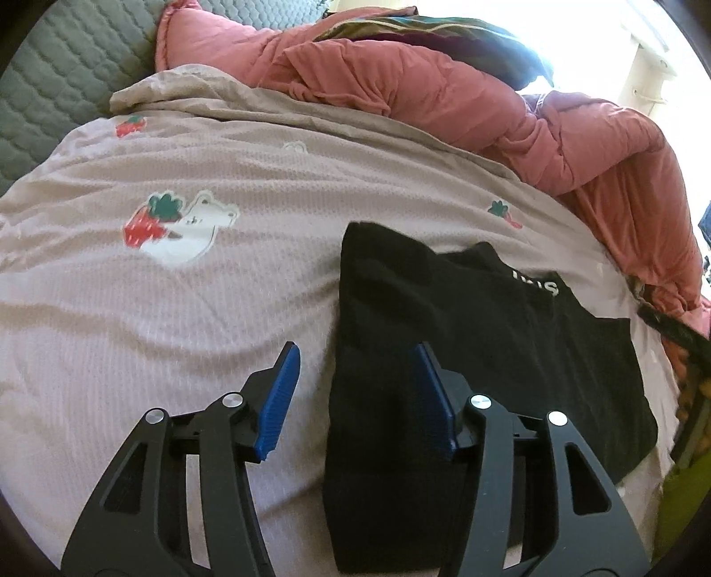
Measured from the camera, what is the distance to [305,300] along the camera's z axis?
17.3 cm

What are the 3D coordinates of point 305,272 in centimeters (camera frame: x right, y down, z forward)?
(-3.4, -0.7, 18.8)

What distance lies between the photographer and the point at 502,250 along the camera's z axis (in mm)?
288

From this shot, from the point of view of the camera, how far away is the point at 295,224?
217mm

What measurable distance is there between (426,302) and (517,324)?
0.275 ft

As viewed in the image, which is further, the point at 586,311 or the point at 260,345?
the point at 586,311

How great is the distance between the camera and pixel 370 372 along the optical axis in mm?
136

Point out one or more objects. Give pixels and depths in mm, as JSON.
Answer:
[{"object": "black garment", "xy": [489, 320], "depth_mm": 175}, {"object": "bunched pink quilt", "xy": [444, 89], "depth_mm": 359}, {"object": "pale pink bed sheet", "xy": [177, 310], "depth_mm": 138}]

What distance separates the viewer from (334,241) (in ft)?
0.711

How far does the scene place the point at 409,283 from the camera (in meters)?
0.176

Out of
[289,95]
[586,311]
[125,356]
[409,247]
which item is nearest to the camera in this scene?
[125,356]

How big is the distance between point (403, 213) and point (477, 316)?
140 millimetres

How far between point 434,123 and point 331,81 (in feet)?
0.593

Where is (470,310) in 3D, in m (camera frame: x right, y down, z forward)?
(0.079, 0.018, 0.176)

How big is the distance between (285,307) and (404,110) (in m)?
0.385

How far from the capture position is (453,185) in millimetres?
355

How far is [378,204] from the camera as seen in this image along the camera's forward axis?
0.265 metres
